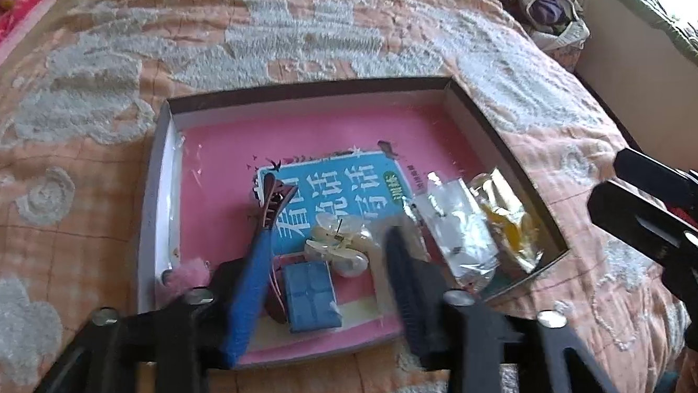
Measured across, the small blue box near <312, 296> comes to 3 centimetres.
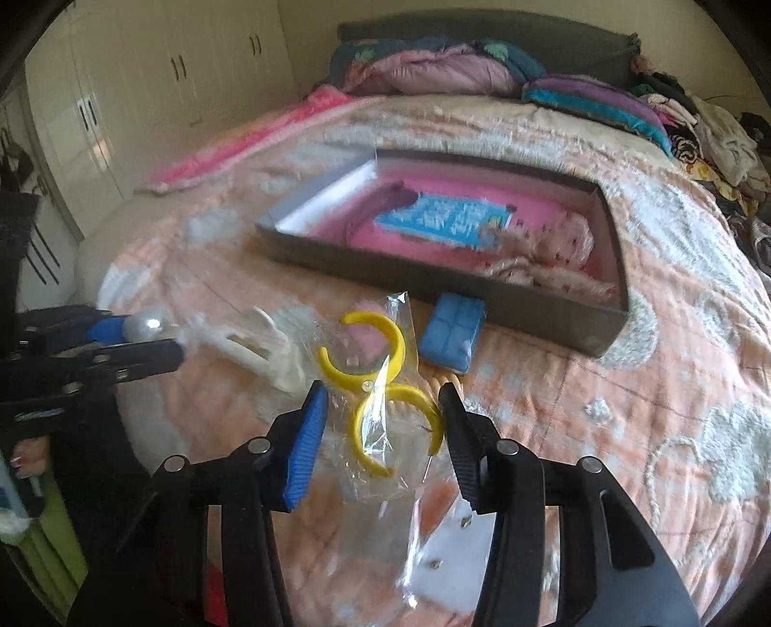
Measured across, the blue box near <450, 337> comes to 3 centimetres.
